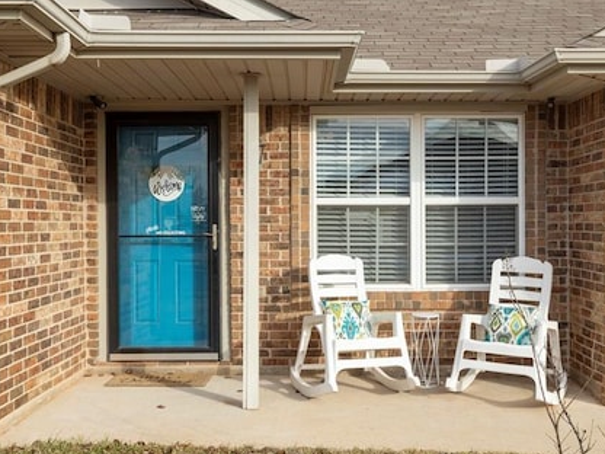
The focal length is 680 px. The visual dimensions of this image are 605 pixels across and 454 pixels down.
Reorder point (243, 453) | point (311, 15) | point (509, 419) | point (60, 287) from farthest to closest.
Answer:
1. point (311, 15)
2. point (60, 287)
3. point (509, 419)
4. point (243, 453)

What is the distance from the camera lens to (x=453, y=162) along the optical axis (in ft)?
19.2

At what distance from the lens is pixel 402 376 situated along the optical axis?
5.75m

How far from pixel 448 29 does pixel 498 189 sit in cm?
167

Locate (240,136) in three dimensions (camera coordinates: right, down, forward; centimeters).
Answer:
(-53, -77, 583)

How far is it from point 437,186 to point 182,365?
2680 millimetres

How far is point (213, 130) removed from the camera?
232 inches

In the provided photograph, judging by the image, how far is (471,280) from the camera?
5881mm

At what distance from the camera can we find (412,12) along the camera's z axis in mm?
6910

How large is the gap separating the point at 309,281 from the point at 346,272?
33cm

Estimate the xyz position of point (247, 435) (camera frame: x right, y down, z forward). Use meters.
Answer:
(-0.33, 1.26, 4.14)

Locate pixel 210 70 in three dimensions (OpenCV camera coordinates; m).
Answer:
(-0.62, -1.05, 4.61)

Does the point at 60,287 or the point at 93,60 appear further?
the point at 60,287

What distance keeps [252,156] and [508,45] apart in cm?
280

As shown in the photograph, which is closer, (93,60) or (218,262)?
(93,60)

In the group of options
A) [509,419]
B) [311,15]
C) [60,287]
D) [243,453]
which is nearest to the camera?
[243,453]

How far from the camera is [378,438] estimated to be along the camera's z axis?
410 cm

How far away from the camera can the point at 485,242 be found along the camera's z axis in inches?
231

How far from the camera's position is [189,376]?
5.67 metres

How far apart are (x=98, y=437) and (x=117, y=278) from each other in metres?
2.04

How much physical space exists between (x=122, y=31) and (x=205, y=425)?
250cm

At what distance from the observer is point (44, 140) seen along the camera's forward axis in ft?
16.5

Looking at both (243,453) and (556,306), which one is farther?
(556,306)
